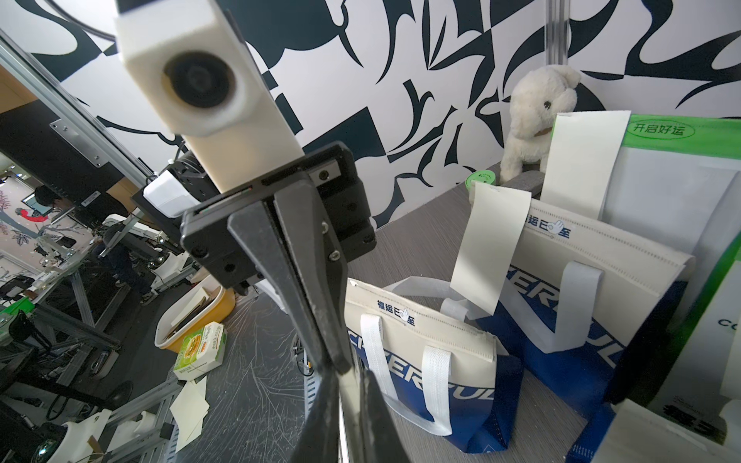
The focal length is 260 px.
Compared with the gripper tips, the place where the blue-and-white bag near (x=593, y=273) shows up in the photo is higher.
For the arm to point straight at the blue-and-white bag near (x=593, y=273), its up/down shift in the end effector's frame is 0.045 m down.
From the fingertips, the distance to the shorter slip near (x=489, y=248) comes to 0.271 m.
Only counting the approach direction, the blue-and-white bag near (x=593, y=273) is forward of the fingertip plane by 0.131 m.
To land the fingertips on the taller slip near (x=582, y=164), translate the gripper 0.281 m to the right, 0.015 m up and 0.267 m forward.
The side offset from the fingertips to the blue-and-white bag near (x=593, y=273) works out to 0.210 m to the right.
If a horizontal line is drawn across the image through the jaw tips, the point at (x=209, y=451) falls below it.
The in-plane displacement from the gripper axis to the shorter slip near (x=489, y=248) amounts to 0.158 m to the right and 0.066 m down.
